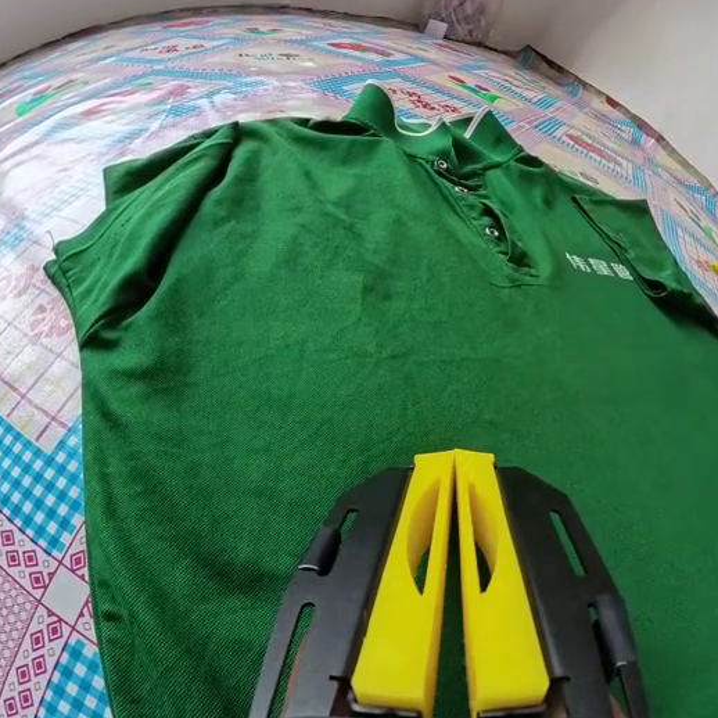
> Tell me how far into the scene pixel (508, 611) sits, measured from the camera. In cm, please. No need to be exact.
6 centimetres
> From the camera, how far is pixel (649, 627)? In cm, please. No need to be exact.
13 centimetres
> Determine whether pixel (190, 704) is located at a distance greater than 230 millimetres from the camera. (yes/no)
no
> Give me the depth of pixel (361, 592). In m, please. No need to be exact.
0.07 metres
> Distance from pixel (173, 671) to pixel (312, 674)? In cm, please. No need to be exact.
10 centimetres
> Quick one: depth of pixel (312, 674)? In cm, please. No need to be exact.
5 centimetres
